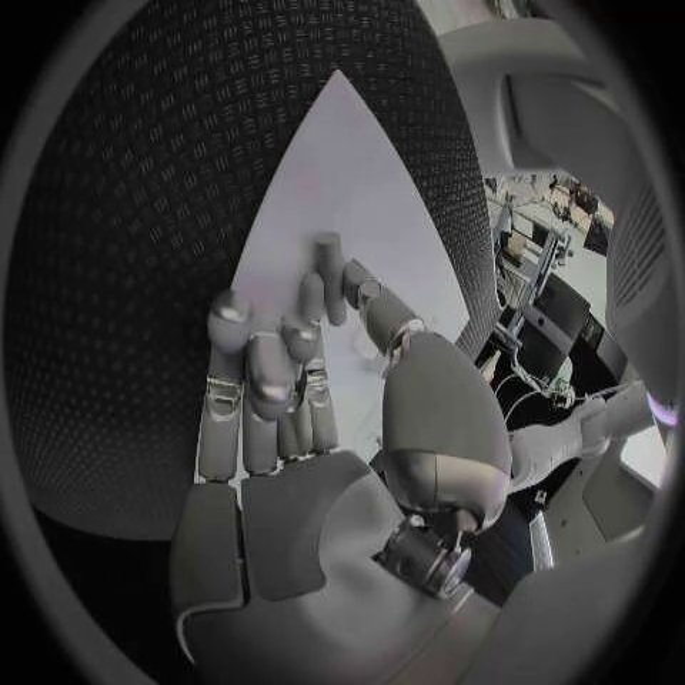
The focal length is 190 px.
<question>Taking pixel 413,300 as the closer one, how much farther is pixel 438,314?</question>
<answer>1.9in</answer>
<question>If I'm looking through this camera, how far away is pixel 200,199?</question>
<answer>2.8in</answer>
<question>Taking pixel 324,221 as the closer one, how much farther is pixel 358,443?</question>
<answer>8.1in</answer>
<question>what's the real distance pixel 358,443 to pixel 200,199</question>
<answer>12.9in</answer>
